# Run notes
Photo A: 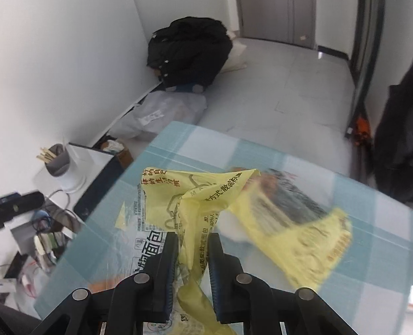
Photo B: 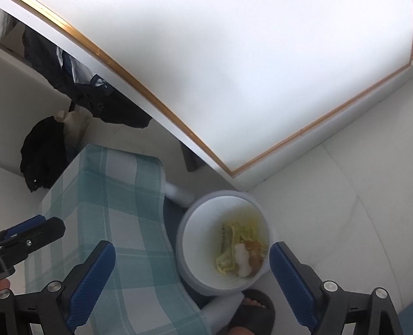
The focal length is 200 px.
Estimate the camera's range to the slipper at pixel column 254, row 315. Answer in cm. 39.1
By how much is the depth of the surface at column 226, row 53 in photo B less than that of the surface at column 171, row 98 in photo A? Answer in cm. 71.3
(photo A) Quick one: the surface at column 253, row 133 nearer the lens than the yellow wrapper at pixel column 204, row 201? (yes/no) no
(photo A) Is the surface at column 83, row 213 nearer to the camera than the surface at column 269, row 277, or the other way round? surface at column 269, row 277
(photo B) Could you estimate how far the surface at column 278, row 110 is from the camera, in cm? 38.3
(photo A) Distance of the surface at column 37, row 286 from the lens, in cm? 48.0
